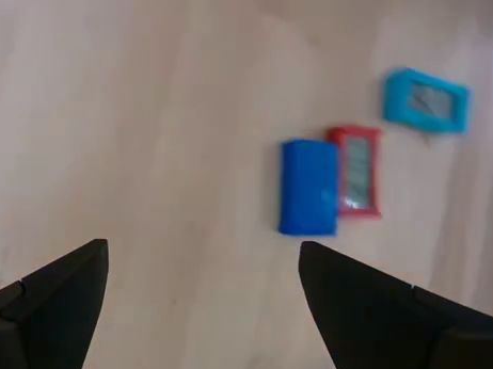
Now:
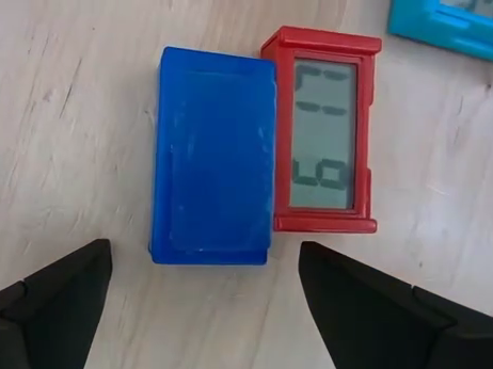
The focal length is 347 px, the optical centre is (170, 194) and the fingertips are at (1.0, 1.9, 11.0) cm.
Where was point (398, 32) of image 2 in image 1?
[388, 118]
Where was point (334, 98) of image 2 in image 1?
[360, 155]
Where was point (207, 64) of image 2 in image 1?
[311, 146]
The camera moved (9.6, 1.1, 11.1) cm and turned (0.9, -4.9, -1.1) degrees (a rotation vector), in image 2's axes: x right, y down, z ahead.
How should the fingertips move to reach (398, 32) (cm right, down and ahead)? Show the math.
In image 1: (388, 118)
Lens distortion: small
Without the rotation = (388, 118) rotated by (-0.9, 4.9, 1.1) degrees = (433, 124)
Shift in y = 124 - 32 = 92 px
Pixels from centre = 124 - 194 = -70 px
Depth = (focal length × move down - pixels from centre × move ahead) / shift = (347 × 1.1 - (-70) × 11.1) / 92 = (381.7 - (-777)) / 92 = 1158.7 / 92 = 12.6 cm
Right of the camera ≈ 8.4 cm
Down from the camera ≈ -6.0 cm
Offset = (right, down, depth) - fingertips = (8.4, -6.0, 12.6) - (1.0, 1.9, 11.0) = (7.4, -7.9, 1.6) cm
Between the fingers? no
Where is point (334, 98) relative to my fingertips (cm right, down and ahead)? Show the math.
In image 1: (360, 155)
Lens distortion: small
Without the rotation = (360, 155) rotated by (-0.9, 4.9, 1.1) degrees = (401, 163)
Shift in x = 401 - 334 = 67 px
Pixels from centre = 401 - 170 = 231 px
Depth = (focal length × move right - pixels from centre × move ahead) / shift = (347 × 9.6 - 231 × 11.1) / 67 = (3331.2 - 2564.1) / 67 = 767.1 / 67 = 11.4 cm
Right of the camera = (x - centre x) × depth / focal length = (334 - 170) × 11.4 / 347 = 5.4 cm
Down from the camera = (y - centre y) × depth / focal length = (98 - 194) × 11.4 / 347 = -3.2 cm
Offset = (right, down, depth) - fingertips = (5.4, -3.2, 11.4) - (1.0, 1.9, 11.0) = (4.4, -5.1, 0.4) cm
Between the fingers? no
